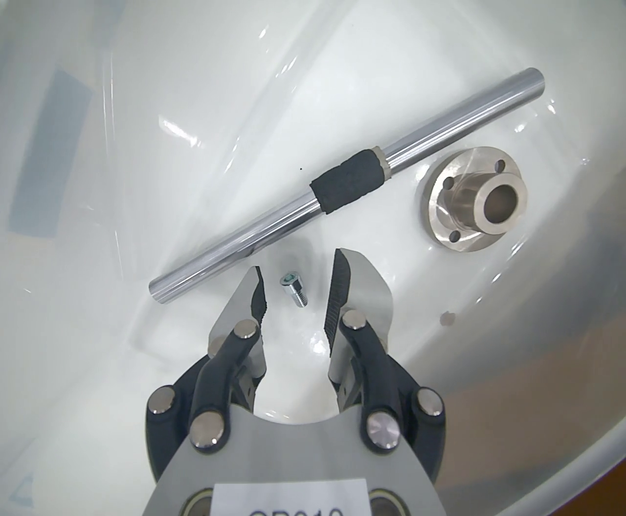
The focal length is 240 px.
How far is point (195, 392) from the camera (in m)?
0.07
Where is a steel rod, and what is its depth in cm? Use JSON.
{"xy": [343, 188], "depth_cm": 11.9}
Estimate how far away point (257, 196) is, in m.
0.14
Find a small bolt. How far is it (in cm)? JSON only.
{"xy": [295, 288], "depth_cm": 14.7}
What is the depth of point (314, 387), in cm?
18.1
